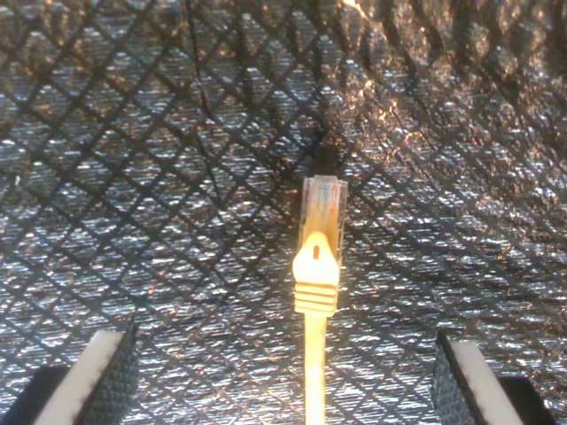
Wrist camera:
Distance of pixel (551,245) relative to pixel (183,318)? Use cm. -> 10.8 cm
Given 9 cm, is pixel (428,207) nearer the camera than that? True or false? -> False
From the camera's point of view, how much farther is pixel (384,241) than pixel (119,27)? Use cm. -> 2.3 cm
